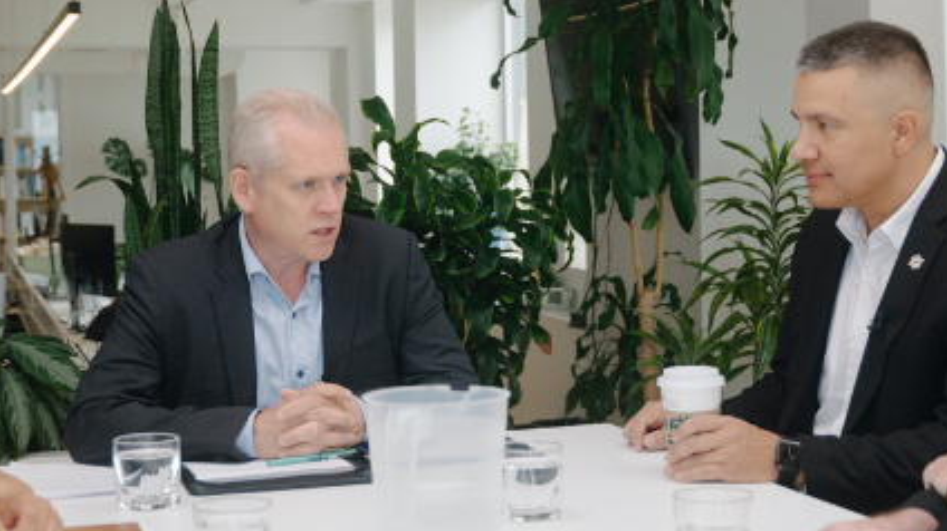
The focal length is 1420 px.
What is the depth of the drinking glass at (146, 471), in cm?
193.7
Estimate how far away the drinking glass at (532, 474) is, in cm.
182.9
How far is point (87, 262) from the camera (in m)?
6.719
